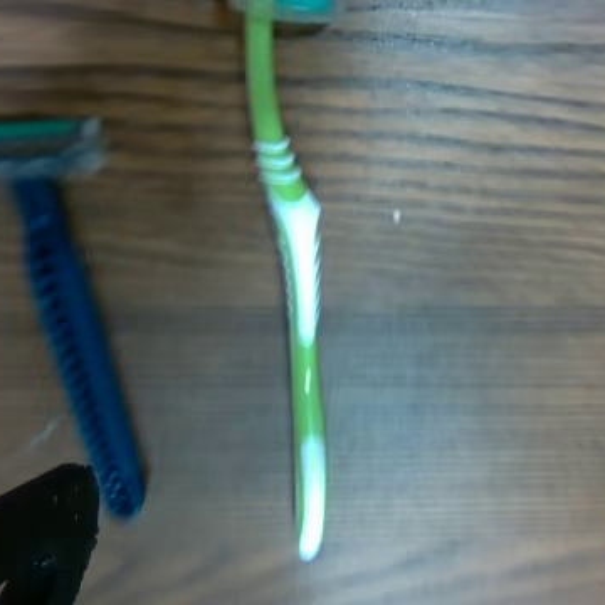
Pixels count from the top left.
Is the green toothbrush positioned less than 4 cm from the arm's fingertips?
(A) Yes
(B) No
Answer: (B) No
